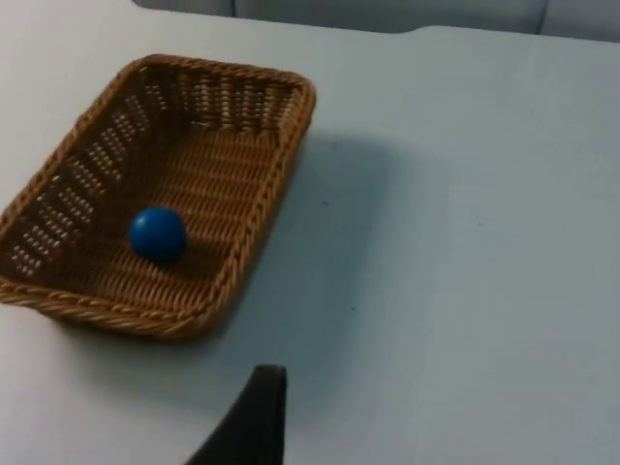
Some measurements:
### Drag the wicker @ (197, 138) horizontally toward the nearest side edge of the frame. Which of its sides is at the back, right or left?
right

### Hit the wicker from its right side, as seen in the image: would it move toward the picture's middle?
no

